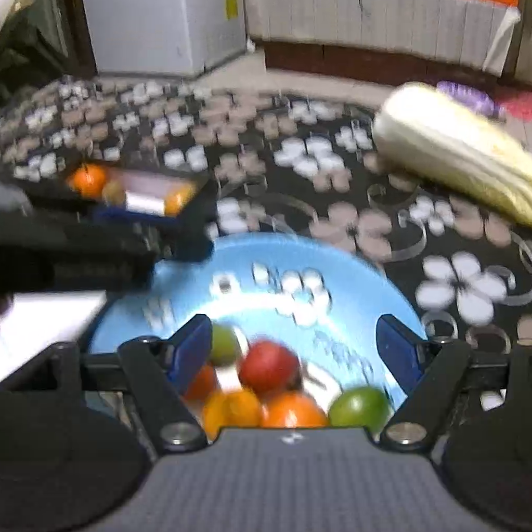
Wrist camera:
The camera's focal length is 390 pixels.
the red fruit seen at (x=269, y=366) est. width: 3 centimetres
